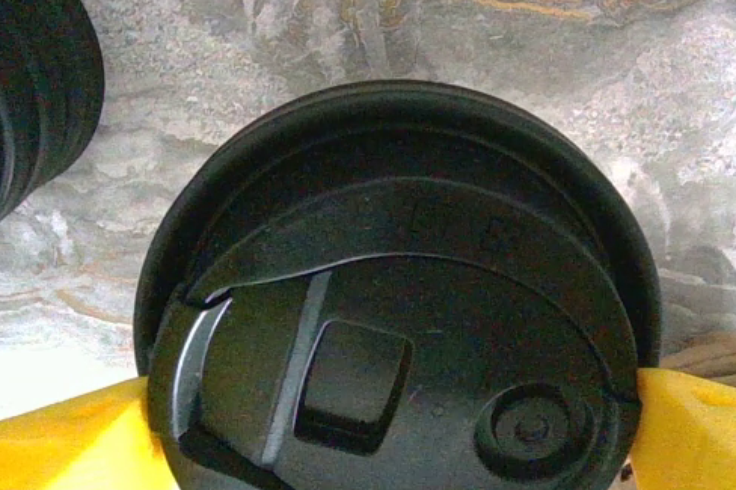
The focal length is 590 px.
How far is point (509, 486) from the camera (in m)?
0.091
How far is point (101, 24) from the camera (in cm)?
18.8
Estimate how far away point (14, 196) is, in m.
0.156
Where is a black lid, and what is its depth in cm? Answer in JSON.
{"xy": [397, 323], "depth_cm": 8.5}
